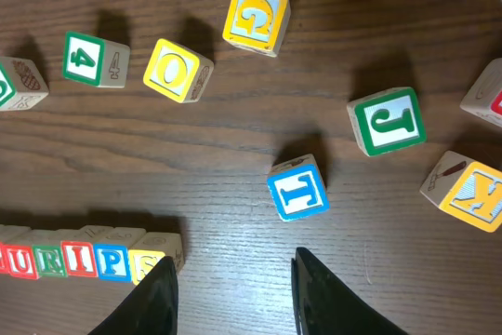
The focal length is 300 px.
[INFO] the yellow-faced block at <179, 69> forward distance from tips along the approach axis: 4.6 inches
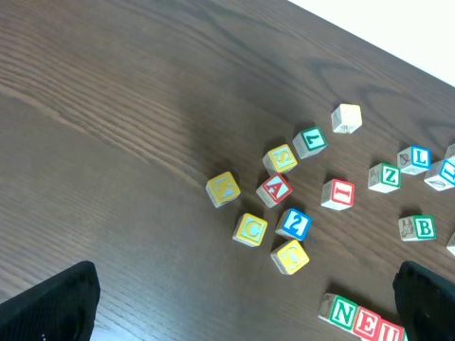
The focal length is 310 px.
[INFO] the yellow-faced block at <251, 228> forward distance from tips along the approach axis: 8.6 inches
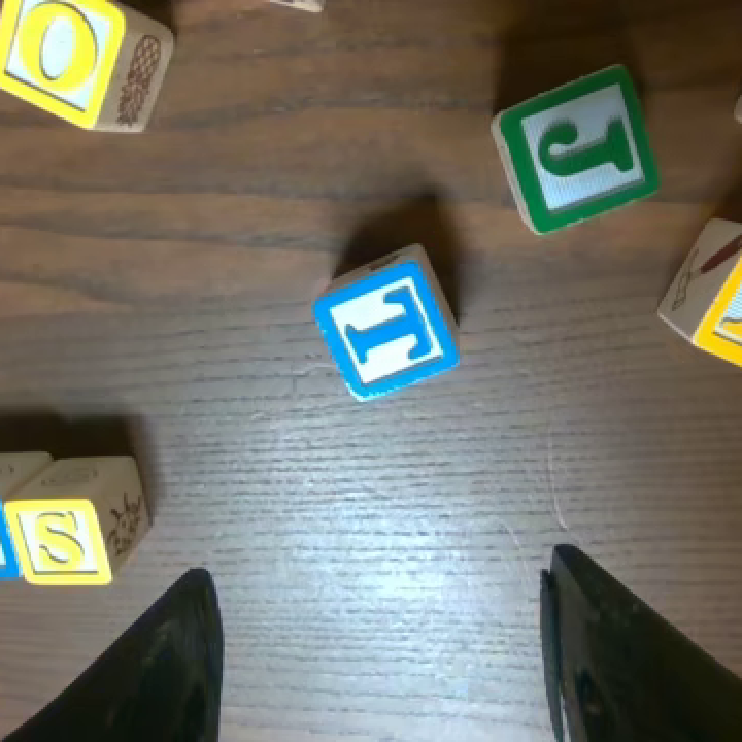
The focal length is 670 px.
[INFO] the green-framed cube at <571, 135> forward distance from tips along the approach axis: 3.5 inches
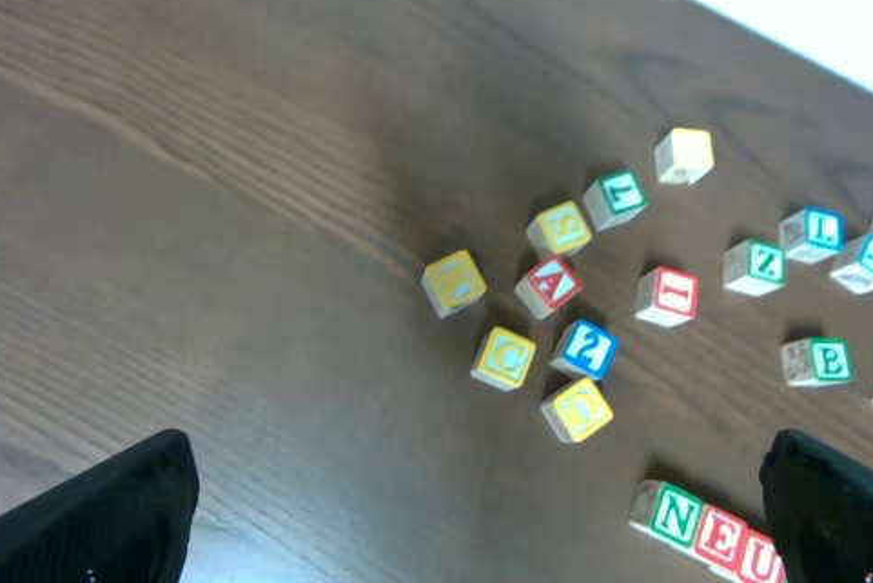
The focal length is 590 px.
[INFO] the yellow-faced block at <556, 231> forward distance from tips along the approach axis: 11.6 inches
